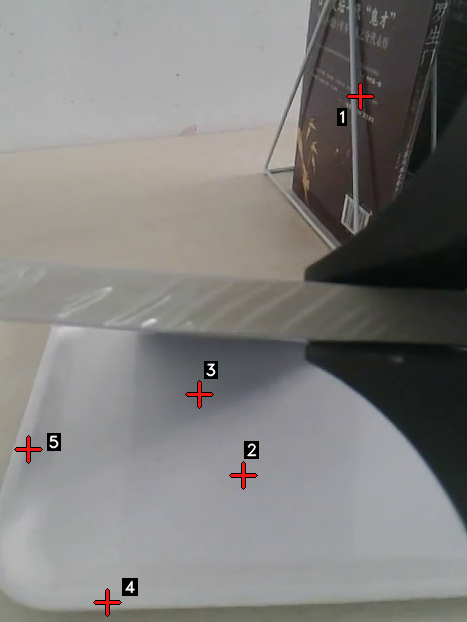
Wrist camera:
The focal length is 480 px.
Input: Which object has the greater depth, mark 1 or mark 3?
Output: Mark 1.
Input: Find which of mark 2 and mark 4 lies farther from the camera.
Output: Mark 2.
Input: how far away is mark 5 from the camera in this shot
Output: 245 mm.
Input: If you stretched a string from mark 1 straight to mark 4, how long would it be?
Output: 327 mm.
